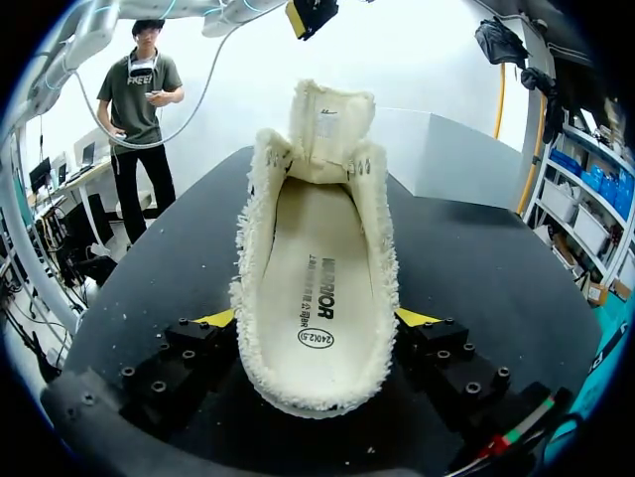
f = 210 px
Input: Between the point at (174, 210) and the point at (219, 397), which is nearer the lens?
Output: the point at (219, 397)
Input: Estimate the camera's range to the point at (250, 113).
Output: 1.271 metres
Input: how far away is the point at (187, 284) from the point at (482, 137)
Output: 0.456 metres
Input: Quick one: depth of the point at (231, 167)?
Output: 0.401 metres
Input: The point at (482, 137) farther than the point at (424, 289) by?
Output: 0.095 metres
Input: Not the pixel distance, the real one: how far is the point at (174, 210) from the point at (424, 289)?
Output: 0.314 metres
